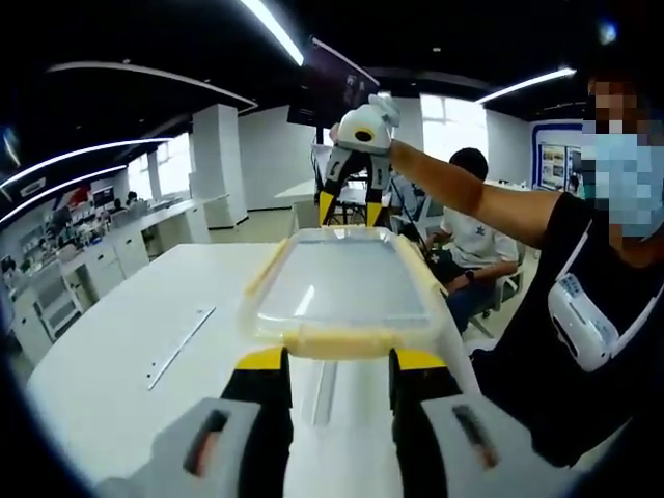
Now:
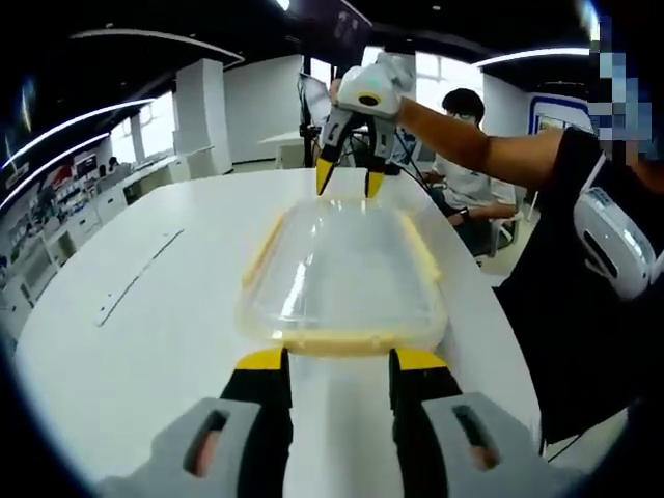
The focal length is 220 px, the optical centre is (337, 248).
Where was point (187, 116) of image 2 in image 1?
[203, 159]
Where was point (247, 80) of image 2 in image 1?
[261, 126]
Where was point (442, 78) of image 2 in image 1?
[447, 119]
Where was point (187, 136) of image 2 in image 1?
[203, 180]
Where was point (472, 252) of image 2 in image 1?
[477, 309]
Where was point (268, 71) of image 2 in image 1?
[281, 118]
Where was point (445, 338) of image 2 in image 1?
hidden
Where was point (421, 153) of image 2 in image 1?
[430, 208]
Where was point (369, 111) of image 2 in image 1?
moved
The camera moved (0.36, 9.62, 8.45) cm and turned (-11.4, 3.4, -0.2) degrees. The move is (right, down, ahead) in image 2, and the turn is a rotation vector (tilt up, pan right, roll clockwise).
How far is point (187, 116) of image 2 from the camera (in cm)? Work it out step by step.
In image 1: (203, 159)
Lens distortion: too large to triangulate
Depth ≈ 284.1 cm
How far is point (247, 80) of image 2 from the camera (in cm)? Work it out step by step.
In image 1: (261, 126)
Lens distortion: too large to triangulate
Depth ≈ 342.9 cm
